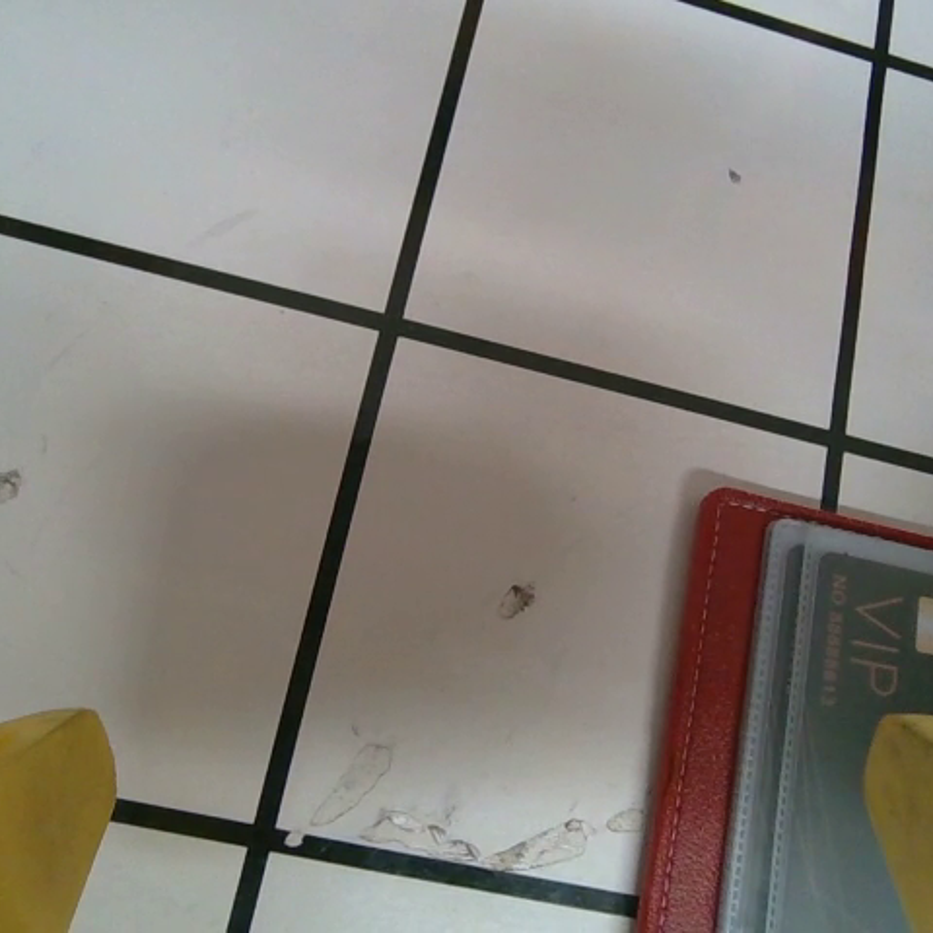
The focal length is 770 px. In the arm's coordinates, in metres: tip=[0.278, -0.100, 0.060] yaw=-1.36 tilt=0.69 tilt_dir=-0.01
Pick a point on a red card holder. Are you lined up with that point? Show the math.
Red card holder: pixel (687, 840)
Going straight down, the gripper lands at: (437, 708)
Gap right in the picture ≈ 0.047 m
Gap up in the picture ≈ -0.024 m
Picture right, in the arm's axes = (cos(yaw), sin(yaw)) = (cos(-1.36), sin(-1.36)) = (0.209, -0.978)
Picture up, in the arm's axes = (-sin(yaw), cos(yaw)) = (0.978, 0.209)
Move = gap right × picture right + gap up × picture up = 0.047 × (0.209, -0.978) + (-0.024) × (0.978, 0.209) = (-0.014, -0.051) m
Target = tip + move = (0.278, -0.100) + (-0.014, -0.051) = (0.264, -0.151) m
Length of the move = √((-0.014)² + (-0.051)²) = 0.053 m
Lined up (within 0.02 m)? 0.053 ≥ 0.02, so no
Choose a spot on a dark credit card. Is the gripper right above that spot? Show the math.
Dark credit card: pixel (902, 640)
Going straight down, the gripper lands at: (437, 708)
Gap right in the picture ≈ 0.091 m
Gap up in the picture ≈ 0.012 m
Picture right, in the arm's axes = (cos(yaw), sin(yaw)) = (cos(-1.36), sin(-1.36)) = (0.209, -0.978)
Picture up, in the arm's axes = (-sin(yaw), cos(yaw)) = (0.978, 0.209)
Move = gap right × picture right + gap up × picture up = 0.091 × (0.209, -0.978) + 0.012 × (0.978, 0.209) = (0.031, -0.086) m
Target = tip + move = (0.278, -0.100) + (0.031, -0.086) = (0.309, -0.186) m
Length of the move = √(0.031² + (-0.086)²) = 0.091 m
Lined up (within 0.02 m)? 0.091 ≥ 0.02, so no
